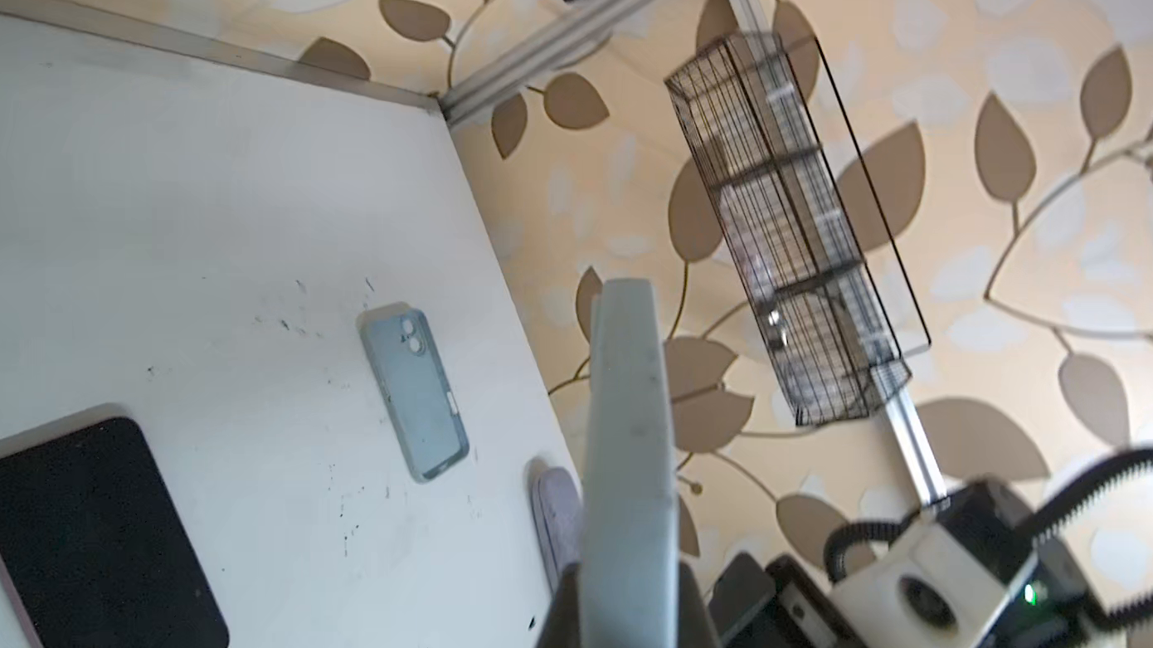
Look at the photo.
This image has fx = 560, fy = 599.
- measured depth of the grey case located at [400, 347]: 53.6 centimeters.
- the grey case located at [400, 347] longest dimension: 15.5 centimeters.
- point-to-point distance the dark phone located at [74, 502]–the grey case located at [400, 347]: 25.8 centimeters.
